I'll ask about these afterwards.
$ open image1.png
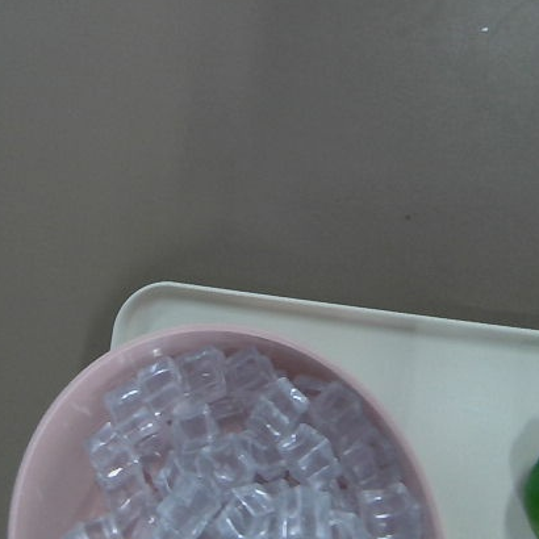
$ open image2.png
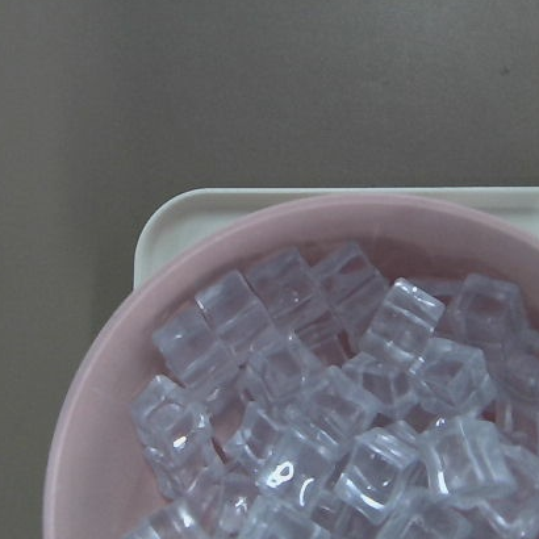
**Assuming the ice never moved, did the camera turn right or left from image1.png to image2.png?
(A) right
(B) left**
(B)

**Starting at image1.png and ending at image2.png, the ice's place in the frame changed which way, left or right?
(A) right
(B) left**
(A)

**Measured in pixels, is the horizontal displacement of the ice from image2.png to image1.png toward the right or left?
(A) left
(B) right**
(A)

